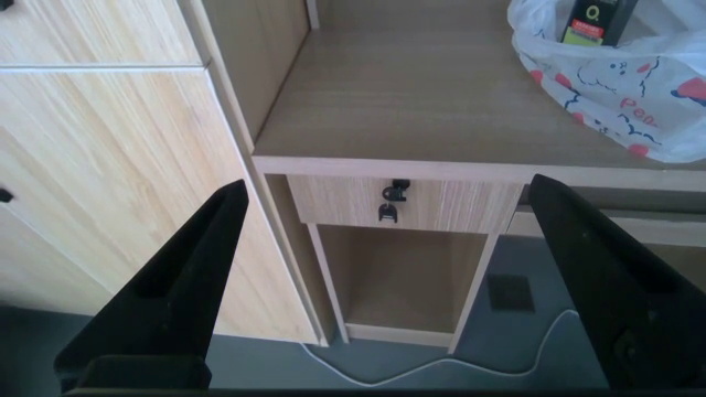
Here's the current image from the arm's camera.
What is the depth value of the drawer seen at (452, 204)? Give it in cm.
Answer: 43.9
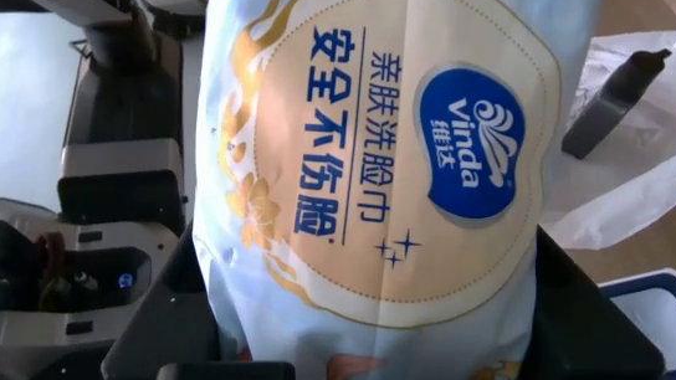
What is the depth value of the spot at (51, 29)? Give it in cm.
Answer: 182.9
